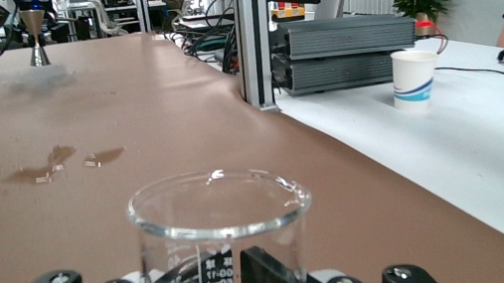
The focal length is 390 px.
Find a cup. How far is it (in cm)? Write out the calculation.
Location: (224, 274)
Opposite edges: (141, 257), (302, 257)
Size in the image = 302 - 141 = 161 px
Physical size ≈ 4.5 cm
Depth = focal length · physical size / size in the image = 390 · 4.5 / 161 = 10.9 cm
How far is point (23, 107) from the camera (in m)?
0.73
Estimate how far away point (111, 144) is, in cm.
53.0
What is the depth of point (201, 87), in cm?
76.8
